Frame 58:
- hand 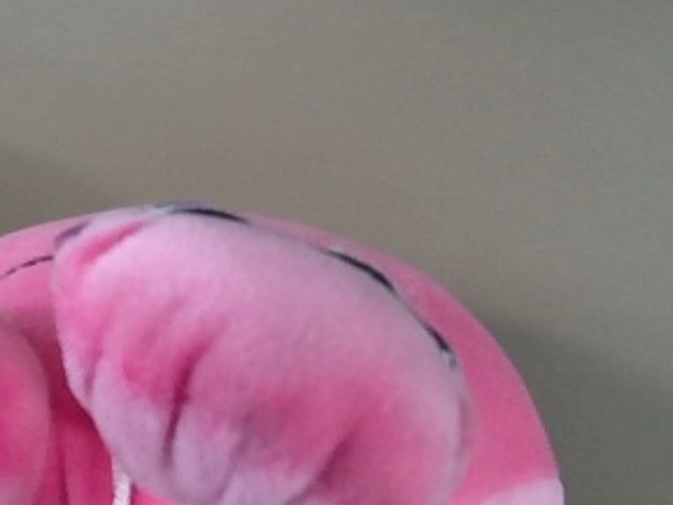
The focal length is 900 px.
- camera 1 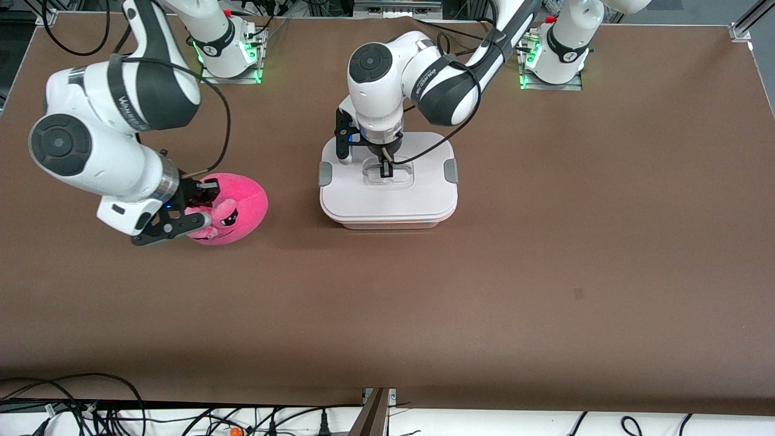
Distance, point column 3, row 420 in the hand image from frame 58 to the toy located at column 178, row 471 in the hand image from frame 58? I get 0.027m.
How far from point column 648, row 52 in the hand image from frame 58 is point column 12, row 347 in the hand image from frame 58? Roughly 0.350m in a straight line.
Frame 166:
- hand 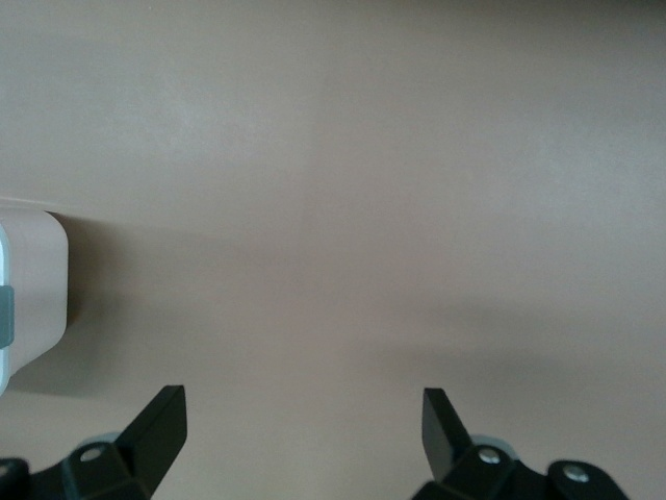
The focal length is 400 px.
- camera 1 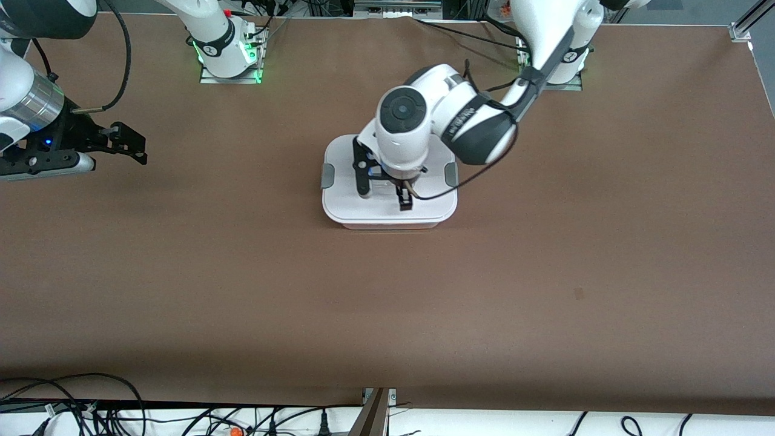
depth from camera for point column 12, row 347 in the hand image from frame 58 Estimated at 0.135m.
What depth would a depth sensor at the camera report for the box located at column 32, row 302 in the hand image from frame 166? It's roughly 0.456m from the lens.
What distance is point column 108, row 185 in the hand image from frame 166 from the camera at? 0.529m from the camera.
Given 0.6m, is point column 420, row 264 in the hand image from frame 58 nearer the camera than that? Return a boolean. true
